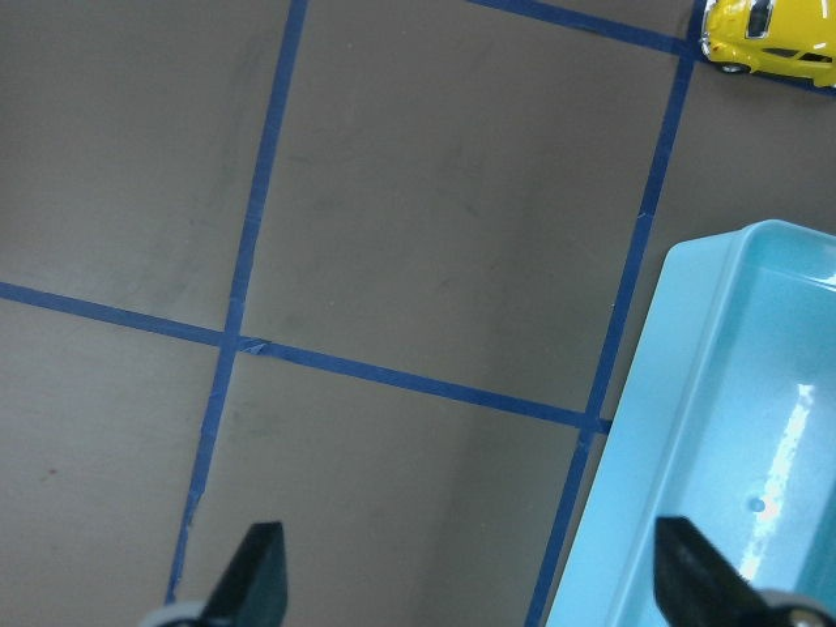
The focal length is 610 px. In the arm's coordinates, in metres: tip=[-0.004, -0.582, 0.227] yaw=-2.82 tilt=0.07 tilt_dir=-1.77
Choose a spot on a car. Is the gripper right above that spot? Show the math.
Car: pixel (785, 38)
Going straight down, the gripper lands at: (428, 384)
Error right in the picture ≈ 0.203 m
Error up in the picture ≈ 0.197 m
Picture right, in the arm's axes = (cos(yaw), sin(yaw)) = (cos(-2.82), sin(-2.82)) = (-0.949, -0.316)
Picture up, in the arm's axes = (-sin(yaw), cos(yaw)) = (0.316, -0.949)
Move = error right · picture right + error up · picture up = 0.203 · (-0.949, -0.316) + 0.197 · (0.316, -0.949) = (-0.130, -0.251) m
Target = tip + move = (-0.004, -0.582) + (-0.130, -0.251) = (-0.134, -0.833) m
Distance to move = √((-0.130)² + (-0.251)²) = 0.283 m
Lined up (within 0.02 m)? 0.283 ≥ 0.02, so no
